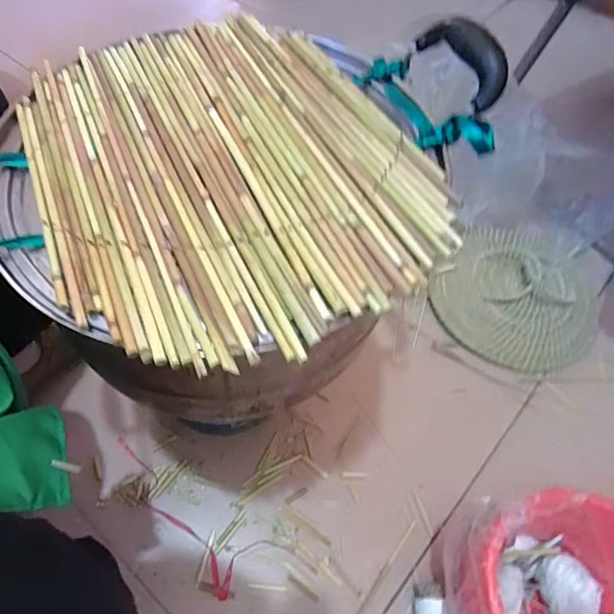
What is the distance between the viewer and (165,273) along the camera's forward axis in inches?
11.74

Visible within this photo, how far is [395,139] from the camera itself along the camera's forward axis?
392 millimetres

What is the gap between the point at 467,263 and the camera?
2.879 feet

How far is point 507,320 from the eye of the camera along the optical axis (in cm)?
83.0

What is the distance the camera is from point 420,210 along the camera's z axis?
348 mm

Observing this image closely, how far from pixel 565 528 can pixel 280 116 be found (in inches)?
22.45

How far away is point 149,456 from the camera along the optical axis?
2.165ft

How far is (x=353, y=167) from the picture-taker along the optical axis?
367 mm

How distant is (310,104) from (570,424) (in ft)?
2.196

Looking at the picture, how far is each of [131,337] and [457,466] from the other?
60.8 centimetres

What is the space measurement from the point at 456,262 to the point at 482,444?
0.323 m

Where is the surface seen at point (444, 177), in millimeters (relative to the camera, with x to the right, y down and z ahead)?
(97, -93, 367)

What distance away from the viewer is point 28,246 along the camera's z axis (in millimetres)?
306

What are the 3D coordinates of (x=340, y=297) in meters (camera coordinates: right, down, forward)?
(0.019, -0.004, 0.300)

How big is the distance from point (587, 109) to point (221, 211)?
1245 millimetres

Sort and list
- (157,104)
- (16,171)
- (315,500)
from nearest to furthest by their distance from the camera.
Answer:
1. (16,171)
2. (157,104)
3. (315,500)

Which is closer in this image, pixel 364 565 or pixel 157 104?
pixel 157 104

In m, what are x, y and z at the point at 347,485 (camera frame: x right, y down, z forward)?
(0.056, 0.270, 0.674)

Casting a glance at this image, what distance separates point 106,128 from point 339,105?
19.7 cm

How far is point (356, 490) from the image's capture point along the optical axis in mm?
673

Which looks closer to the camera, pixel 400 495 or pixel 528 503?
pixel 528 503

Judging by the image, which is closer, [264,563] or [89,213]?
[89,213]

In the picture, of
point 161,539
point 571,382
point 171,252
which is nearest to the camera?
point 171,252
